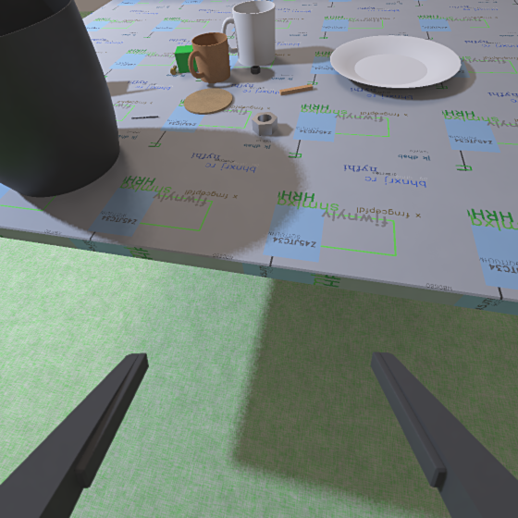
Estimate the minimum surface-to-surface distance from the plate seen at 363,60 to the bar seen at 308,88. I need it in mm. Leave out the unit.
53
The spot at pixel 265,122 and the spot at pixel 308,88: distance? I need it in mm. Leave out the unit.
169
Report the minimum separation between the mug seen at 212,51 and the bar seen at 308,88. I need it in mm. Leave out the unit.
135
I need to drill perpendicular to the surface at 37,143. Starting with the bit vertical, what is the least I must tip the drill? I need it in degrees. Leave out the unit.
82
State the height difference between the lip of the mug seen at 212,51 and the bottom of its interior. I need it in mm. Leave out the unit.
65
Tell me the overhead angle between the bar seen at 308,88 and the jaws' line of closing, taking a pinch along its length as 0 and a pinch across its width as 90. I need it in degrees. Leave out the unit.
13
